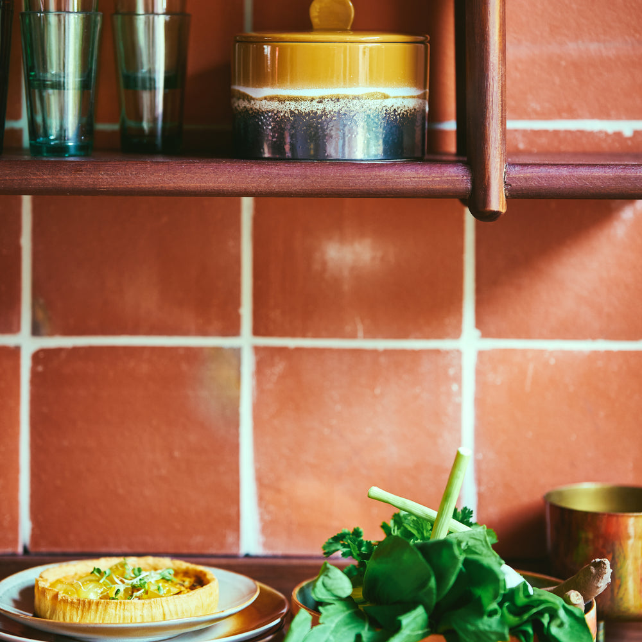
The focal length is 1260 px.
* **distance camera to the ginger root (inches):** 31.2
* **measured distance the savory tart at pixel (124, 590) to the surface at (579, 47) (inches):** 20.5
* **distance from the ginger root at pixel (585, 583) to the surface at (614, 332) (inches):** 10.0
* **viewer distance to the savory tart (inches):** 34.0
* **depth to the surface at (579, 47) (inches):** 37.8
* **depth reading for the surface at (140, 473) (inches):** 39.5
